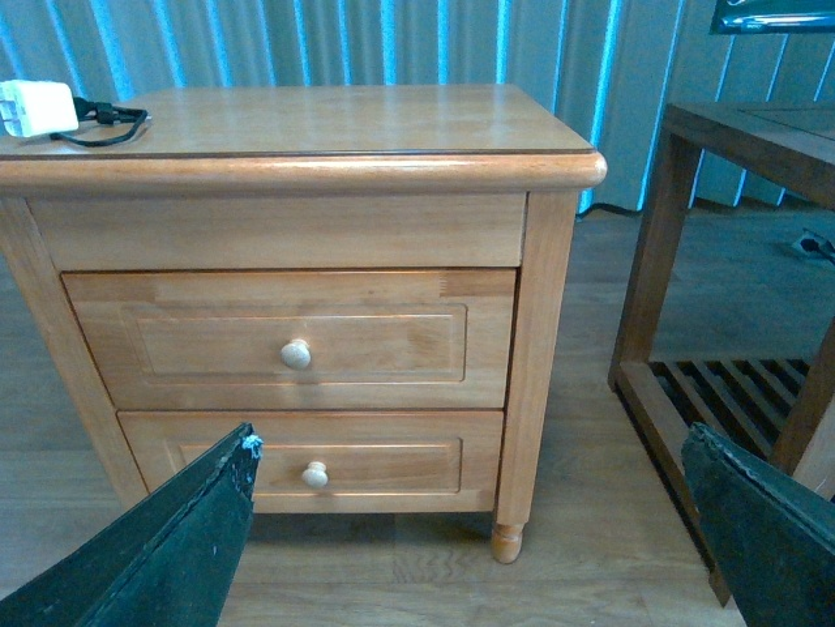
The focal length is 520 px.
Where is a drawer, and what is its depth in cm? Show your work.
Position in the image: (192, 340)
Edge pixels: (88, 342), (509, 339)
Size in the image = sqrt((509 - 88)^2 + (342 - 339)^2) = 421 px
Actual size ≈ 36.7 cm
Distance = focal length * actual size / size in the image = 520 * 36.7 / 421 = 45.3 cm
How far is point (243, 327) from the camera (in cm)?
44.2
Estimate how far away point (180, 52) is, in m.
1.410
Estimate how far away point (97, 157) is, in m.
0.367
